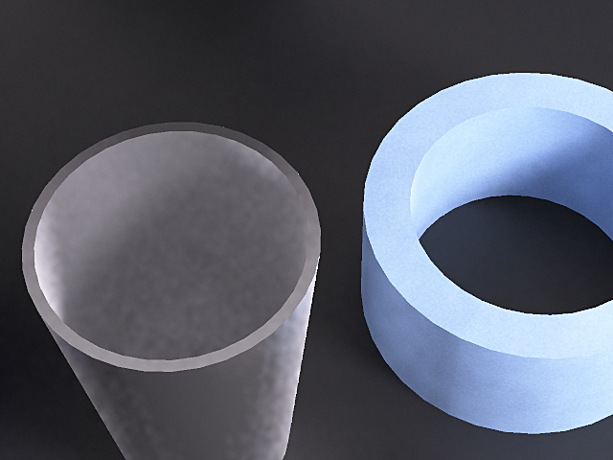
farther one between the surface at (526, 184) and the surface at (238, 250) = The surface at (526, 184)
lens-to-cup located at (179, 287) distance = 0.401 metres
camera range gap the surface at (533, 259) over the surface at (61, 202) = 0.109 metres
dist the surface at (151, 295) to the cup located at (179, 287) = 0.009 metres
